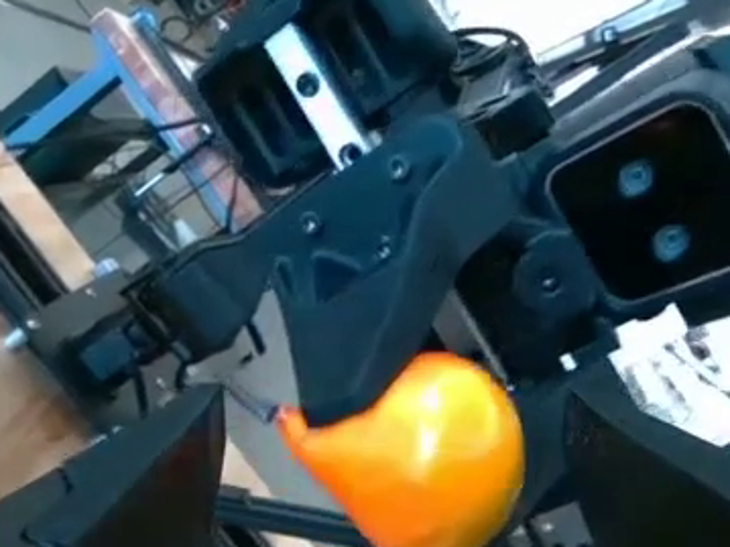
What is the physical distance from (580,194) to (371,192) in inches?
2.31

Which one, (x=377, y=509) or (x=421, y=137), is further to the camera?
(x=421, y=137)

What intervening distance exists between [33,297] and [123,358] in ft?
0.334

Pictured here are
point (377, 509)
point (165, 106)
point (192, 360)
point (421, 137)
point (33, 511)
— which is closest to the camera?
point (33, 511)

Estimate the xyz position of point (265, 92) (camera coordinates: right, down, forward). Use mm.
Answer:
(-26, -47, 173)

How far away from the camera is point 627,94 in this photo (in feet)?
0.608

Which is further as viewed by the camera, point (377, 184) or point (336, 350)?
point (377, 184)

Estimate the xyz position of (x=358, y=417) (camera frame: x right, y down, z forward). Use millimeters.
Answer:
(-1, 22, 100)

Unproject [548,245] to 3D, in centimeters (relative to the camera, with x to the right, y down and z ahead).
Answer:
(4.5, -0.7, 16.7)

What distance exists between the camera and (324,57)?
0.551 ft

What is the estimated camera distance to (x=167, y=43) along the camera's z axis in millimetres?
1726

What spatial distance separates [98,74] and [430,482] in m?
1.605

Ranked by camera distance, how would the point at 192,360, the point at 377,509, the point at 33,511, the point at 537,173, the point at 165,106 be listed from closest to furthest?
the point at 33,511 → the point at 377,509 → the point at 537,173 → the point at 192,360 → the point at 165,106

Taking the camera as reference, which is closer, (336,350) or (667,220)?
(336,350)

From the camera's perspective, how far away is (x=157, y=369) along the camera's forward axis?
57.7cm

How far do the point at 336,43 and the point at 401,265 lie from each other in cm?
7.0

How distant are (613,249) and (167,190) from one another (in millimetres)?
2610

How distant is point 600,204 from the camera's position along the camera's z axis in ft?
0.570

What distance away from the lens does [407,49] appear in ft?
0.522

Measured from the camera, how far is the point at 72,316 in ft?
1.767

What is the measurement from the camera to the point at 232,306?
1.692ft

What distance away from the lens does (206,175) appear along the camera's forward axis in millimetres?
1508
